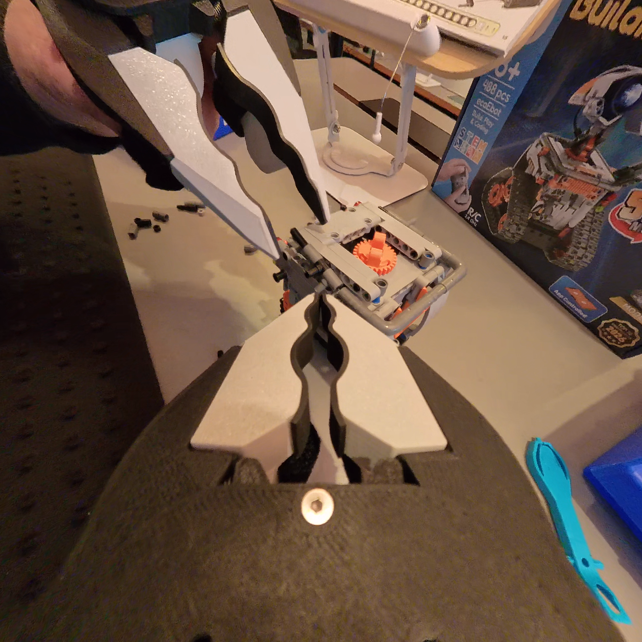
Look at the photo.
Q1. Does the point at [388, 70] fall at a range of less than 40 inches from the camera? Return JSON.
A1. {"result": false}

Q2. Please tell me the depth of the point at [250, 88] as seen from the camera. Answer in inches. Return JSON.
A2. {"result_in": 5.2}

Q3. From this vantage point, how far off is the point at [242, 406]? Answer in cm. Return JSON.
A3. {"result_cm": 7.3}

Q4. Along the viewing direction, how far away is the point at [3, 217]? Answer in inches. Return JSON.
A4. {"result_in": 10.6}

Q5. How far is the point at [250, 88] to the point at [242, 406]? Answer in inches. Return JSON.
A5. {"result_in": 5.9}

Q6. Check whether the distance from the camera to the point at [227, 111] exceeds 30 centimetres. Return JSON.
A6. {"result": false}

